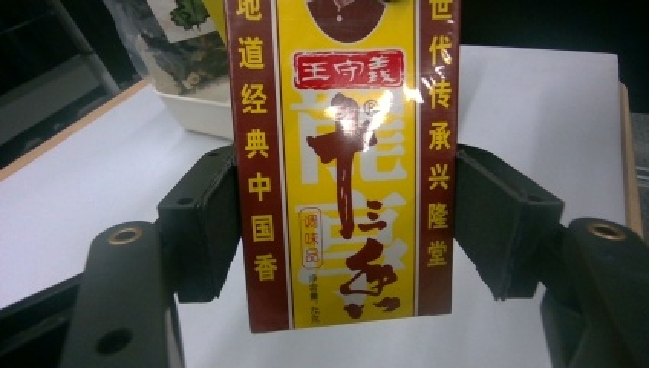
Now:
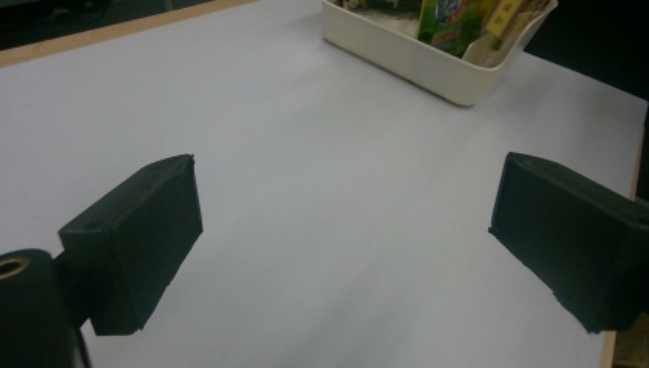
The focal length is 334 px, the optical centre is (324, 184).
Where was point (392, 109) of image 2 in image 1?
hidden
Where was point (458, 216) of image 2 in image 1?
out of view
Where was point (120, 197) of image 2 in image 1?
on the gripper
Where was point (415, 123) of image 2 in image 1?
hidden
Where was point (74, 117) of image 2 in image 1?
out of view
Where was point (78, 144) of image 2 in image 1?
out of view
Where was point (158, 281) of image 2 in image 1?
on the gripper
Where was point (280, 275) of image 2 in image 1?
out of view
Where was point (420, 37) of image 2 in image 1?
hidden
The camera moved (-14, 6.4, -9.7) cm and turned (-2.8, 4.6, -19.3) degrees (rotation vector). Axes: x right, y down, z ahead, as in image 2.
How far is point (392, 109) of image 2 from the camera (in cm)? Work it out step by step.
Match in image 1: hidden, so can't triangulate
Depth by eye ≈ 34.3 cm
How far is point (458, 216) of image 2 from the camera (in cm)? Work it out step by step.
Match in image 1: out of view, so can't triangulate
Depth by eye ≈ 25.5 cm
